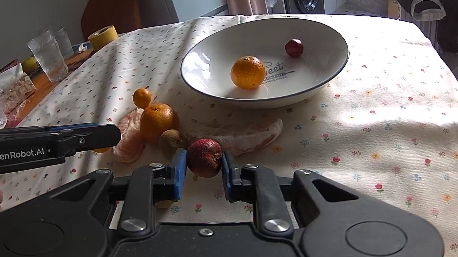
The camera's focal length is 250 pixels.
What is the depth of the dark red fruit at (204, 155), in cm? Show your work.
Physical span ≈ 2.1 cm
Opposite edges: (204, 139), (204, 177)
Span in pixels = 177 − 139 = 38 px
Depth = focal length × physical span ÷ span in pixels = 250 × 2.1 ÷ 38 = 13.8 cm
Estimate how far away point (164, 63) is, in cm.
41.3
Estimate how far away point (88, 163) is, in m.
0.248
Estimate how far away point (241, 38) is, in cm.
35.7
